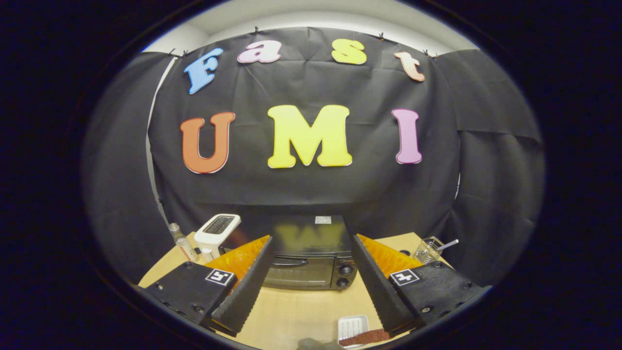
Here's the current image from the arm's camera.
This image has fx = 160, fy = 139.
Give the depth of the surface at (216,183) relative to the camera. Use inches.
23.6 inches
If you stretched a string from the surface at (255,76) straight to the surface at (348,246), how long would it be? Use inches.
33.8 inches
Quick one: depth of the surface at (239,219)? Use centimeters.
52.0 centimeters
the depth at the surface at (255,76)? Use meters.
0.553 meters
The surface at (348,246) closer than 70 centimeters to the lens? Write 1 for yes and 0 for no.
1
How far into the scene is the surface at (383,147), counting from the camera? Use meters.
0.633 meters
